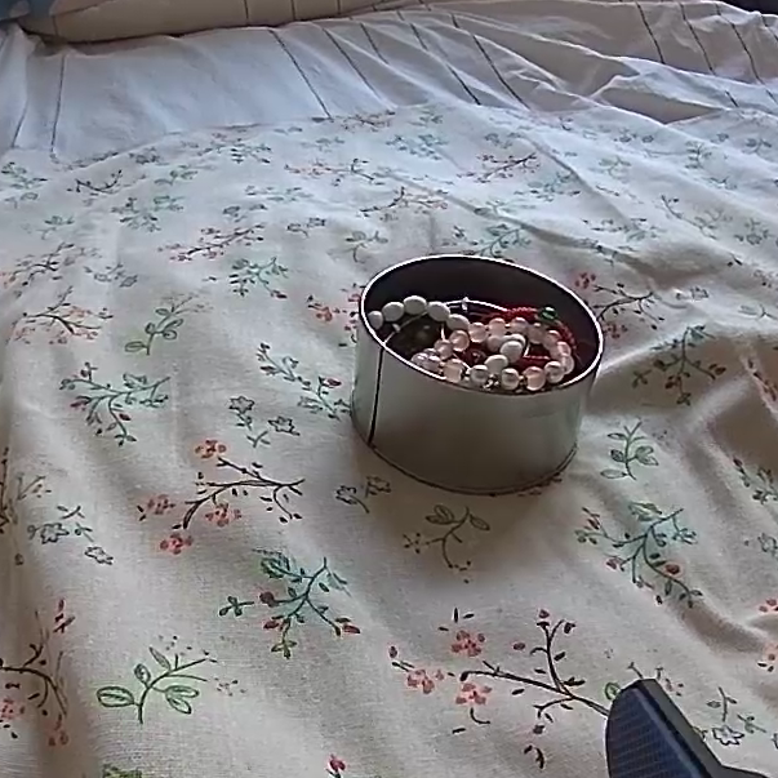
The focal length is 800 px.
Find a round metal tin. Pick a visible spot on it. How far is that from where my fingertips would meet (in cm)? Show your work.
Where the fingertips would meet: at (279, 674), depth ≈ 13.1 cm
Round metal tin: at (476, 399), depth ≈ 27.5 cm
Ahead = object depth − fingertip depth = 27.5 − 13.1 = 14.4 cm
Right of the fingertips ≈ 6.9 cm
Down from the fingertips ≈ -5.8 cm
Straight-line distance = √(ahead² + right² + down²) = √(14.4² + 6.9² + (-5.8)²) = 17.0 cm
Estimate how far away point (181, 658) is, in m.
0.224
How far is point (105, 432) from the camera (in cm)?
30.7
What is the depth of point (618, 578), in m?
0.254
